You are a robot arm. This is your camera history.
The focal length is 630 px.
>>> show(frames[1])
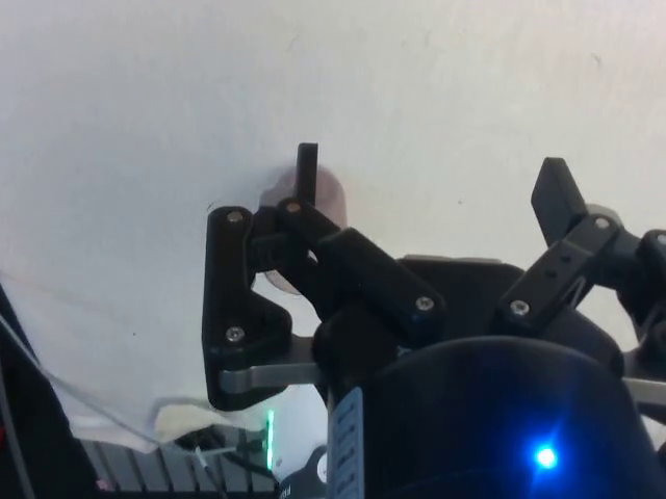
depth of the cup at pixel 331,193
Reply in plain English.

Roughly 546 mm from the viewpoint.

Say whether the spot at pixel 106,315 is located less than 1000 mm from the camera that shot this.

Yes

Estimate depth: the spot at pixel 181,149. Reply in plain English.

Around 532 mm.

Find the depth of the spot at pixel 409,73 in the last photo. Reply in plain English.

Around 483 mm.

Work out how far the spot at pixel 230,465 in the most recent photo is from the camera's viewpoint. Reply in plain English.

Roughly 936 mm from the viewpoint.

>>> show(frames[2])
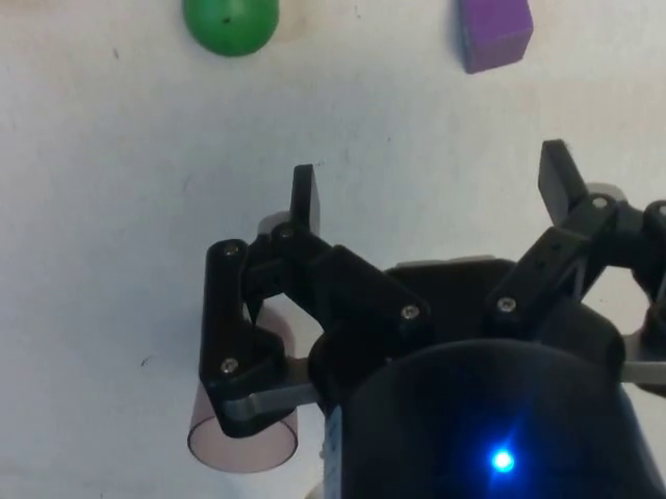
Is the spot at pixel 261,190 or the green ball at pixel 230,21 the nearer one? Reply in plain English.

the green ball at pixel 230,21

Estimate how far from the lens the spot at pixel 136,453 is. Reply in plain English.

About 579 mm from the camera.

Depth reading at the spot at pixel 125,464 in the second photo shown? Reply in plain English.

Roughly 589 mm.

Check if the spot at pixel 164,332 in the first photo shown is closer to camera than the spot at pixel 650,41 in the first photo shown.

No

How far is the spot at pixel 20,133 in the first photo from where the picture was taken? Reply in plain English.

That's 521 mm.

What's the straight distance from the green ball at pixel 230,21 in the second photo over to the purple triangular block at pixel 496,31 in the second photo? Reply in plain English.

Estimated: 124 mm.

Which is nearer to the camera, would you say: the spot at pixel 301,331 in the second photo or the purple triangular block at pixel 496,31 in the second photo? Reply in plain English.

I'd say the purple triangular block at pixel 496,31 in the second photo.

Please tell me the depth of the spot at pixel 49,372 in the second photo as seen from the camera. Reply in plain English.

About 498 mm from the camera.

